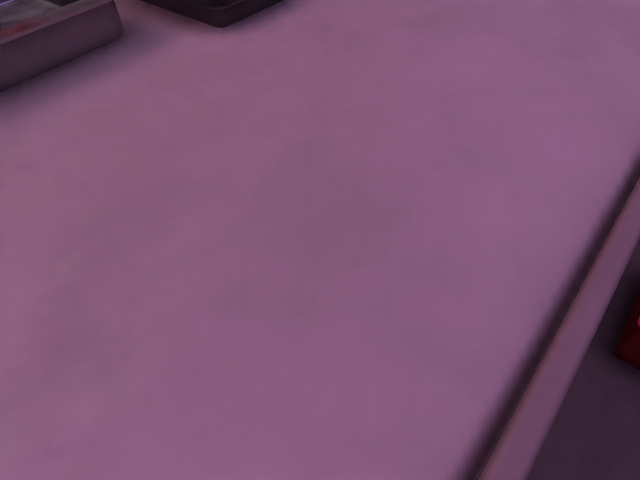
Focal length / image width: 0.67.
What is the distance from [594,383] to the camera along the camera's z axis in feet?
3.735

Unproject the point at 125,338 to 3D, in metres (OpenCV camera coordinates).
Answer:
(-0.141, 0.071, 0.316)

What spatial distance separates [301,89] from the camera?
54.1 cm

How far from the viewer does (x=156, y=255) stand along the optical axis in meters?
0.368

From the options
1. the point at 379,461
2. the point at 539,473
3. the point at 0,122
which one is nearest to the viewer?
the point at 379,461

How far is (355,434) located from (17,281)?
296 millimetres

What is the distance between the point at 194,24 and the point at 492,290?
0.616 metres

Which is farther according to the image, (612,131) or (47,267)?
(612,131)

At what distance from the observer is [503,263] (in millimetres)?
347

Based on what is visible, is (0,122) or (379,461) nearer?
(379,461)

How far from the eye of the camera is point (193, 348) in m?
0.308

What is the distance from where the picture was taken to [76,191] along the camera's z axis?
428 millimetres

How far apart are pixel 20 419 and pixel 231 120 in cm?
34.8

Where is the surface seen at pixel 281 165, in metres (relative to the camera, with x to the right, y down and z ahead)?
(-0.039, -0.076, 0.442)

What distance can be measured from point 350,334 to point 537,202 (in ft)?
0.710

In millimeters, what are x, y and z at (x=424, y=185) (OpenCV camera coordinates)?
(99, -52, 413)

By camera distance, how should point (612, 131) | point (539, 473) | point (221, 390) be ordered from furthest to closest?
1. point (539, 473)
2. point (612, 131)
3. point (221, 390)

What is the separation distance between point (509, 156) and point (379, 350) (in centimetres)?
25.7

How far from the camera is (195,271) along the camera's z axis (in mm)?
355

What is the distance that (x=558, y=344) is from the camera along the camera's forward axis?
0.273m

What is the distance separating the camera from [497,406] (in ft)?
0.899

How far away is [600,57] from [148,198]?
0.581 metres

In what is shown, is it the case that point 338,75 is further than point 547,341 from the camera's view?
Yes
